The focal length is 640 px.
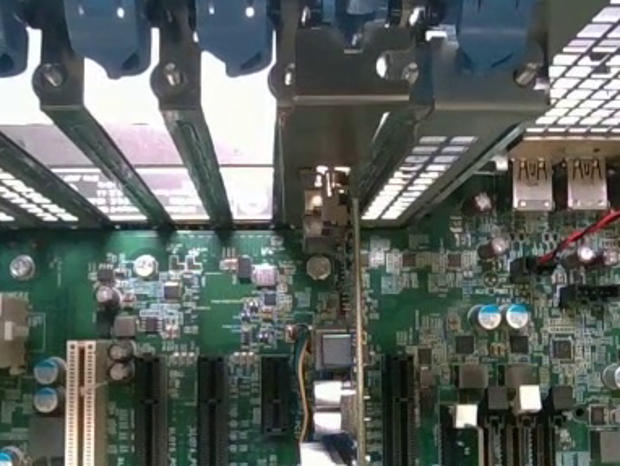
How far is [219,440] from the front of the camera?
20.6 cm

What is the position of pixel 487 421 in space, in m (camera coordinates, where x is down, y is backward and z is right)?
(0.062, -0.206, 0.058)

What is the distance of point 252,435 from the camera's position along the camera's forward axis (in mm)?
208

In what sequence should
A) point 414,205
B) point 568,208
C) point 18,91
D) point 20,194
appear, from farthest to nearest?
1. point 568,208
2. point 414,205
3. point 20,194
4. point 18,91

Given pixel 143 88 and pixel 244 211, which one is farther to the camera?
pixel 244 211

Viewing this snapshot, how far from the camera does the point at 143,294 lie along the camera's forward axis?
8.43 inches

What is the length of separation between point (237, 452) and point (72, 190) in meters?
0.10

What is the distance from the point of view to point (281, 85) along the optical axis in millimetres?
113

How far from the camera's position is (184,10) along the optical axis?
0.352 feet

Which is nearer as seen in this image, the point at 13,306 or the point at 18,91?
the point at 18,91

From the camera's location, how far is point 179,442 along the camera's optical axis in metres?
0.20

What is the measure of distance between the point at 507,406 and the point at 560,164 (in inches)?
3.19

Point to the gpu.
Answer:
[322, 439]

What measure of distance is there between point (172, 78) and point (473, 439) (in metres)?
0.16

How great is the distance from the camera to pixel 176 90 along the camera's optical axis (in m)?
0.11

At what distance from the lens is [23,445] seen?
0.20 m

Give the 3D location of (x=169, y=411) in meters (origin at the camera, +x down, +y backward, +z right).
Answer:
(0.060, -0.207, -0.047)

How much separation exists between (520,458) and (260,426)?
0.286ft
